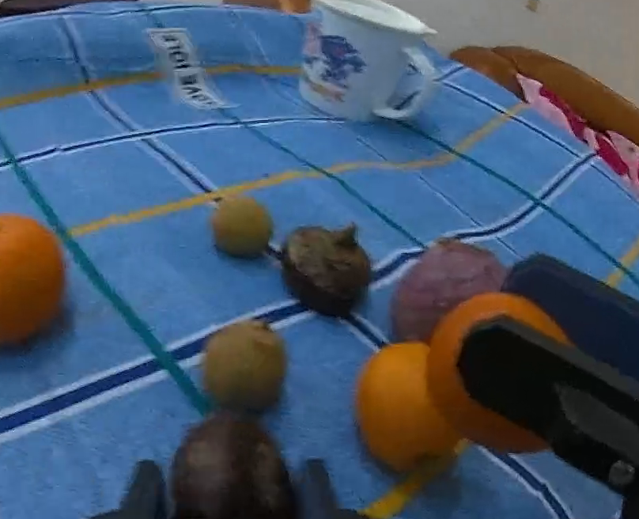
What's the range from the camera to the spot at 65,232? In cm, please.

~18.4 cm.

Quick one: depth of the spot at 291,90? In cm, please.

~40.5 cm.

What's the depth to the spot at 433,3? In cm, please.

~233.6 cm.

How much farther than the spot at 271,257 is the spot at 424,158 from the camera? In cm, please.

~15.9 cm.

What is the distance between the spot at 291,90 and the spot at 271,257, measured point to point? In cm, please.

~24.6 cm.

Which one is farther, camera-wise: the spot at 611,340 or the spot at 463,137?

The spot at 463,137.

